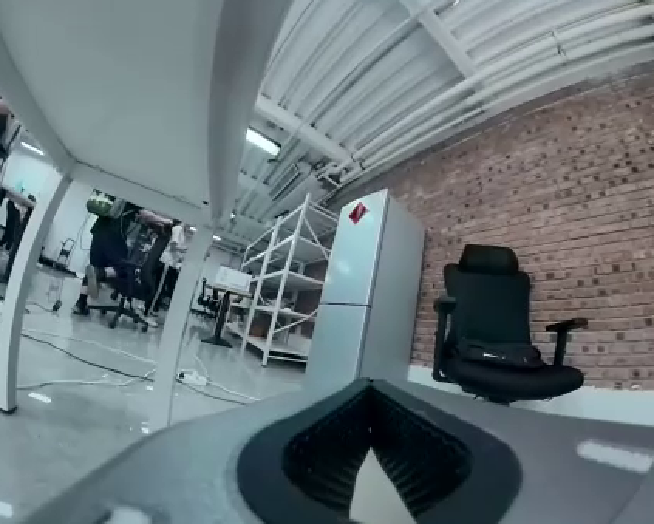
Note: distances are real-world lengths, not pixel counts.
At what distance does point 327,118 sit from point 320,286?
207.6 centimetres

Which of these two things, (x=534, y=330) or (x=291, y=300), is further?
(x=291, y=300)

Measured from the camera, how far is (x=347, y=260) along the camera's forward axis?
1630 millimetres

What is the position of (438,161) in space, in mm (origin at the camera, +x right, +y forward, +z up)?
(1065, 2027, 1001)

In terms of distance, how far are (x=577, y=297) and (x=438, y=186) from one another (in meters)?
1.470

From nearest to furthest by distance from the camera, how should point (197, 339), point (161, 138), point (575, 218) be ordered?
1. point (161, 138)
2. point (575, 218)
3. point (197, 339)

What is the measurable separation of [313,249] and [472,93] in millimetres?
2373

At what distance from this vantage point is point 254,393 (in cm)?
131.9

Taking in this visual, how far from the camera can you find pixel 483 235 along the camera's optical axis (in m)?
1.411

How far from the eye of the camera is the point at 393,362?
1414mm

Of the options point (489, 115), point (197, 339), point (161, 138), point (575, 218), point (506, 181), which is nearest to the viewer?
point (161, 138)

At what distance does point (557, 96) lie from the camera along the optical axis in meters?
1.069

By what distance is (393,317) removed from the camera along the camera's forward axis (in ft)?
4.792

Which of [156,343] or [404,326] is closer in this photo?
[404,326]

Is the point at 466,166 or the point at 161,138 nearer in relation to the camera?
the point at 161,138

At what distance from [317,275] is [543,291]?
2.711 metres

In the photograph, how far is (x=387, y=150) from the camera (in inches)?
94.02

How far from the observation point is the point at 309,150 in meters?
3.260

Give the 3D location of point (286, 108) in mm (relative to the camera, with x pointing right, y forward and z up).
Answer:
(-547, 2651, 1898)

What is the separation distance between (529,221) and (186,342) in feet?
10.454

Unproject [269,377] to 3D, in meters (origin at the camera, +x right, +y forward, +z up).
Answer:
(-0.475, 1.766, -0.919)

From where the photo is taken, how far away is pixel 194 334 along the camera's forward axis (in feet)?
9.586

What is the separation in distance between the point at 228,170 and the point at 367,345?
116.4 centimetres
